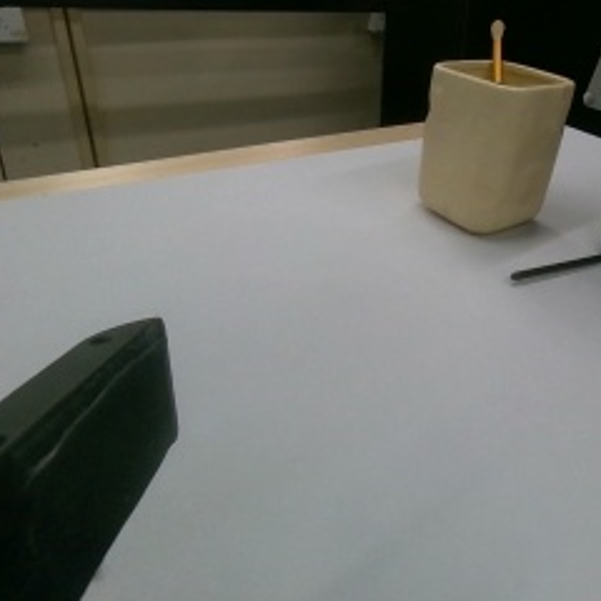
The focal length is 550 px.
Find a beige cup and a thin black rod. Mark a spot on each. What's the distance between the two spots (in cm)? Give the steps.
Beige cup: at (492, 143), depth ≈ 37.4 cm
Thin black rod: at (557, 266), depth ≈ 37.8 cm
Difference in the image plane ≈ 9.6 cm
Depth difference = 37.8 - 37.4 = 0.4 cm
Distance = √(difference in the image plane² + depth difference²) = √(9.6² + 0.4²) = 9.6 cm
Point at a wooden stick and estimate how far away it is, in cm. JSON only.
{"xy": [497, 48], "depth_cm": 42.0}
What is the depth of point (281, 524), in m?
0.20
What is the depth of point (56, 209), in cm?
38.6
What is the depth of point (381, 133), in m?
0.67
